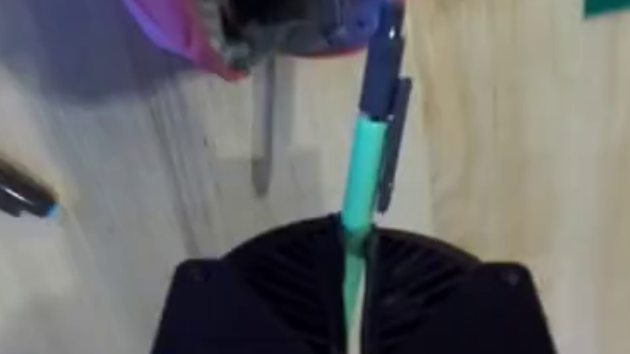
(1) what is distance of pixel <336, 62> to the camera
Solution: ~12.0 in
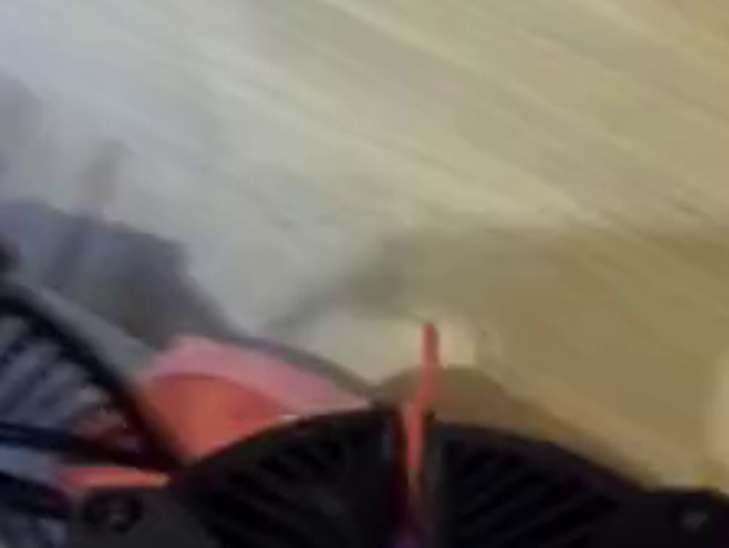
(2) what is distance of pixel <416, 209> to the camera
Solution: ~12.7 in
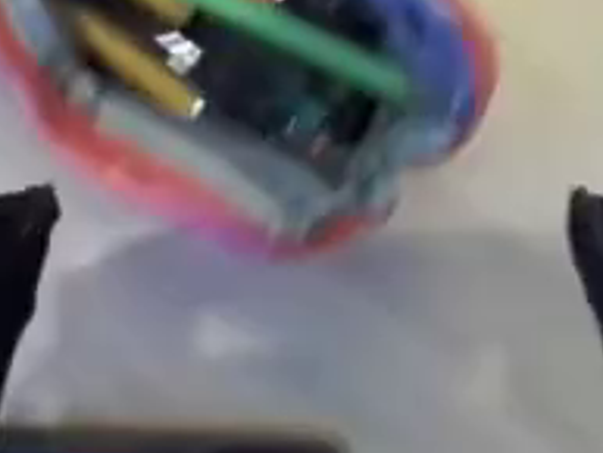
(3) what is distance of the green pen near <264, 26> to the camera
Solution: ~13.6 in
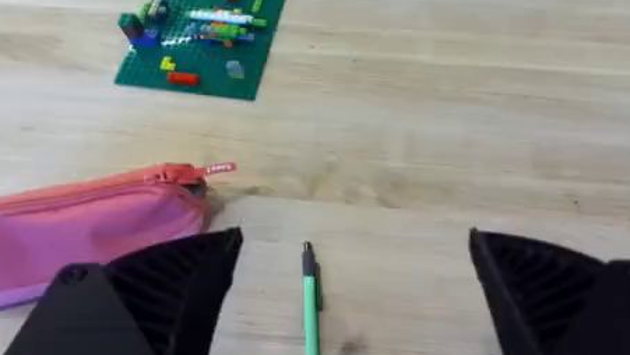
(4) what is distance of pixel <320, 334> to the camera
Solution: ~17.3 in
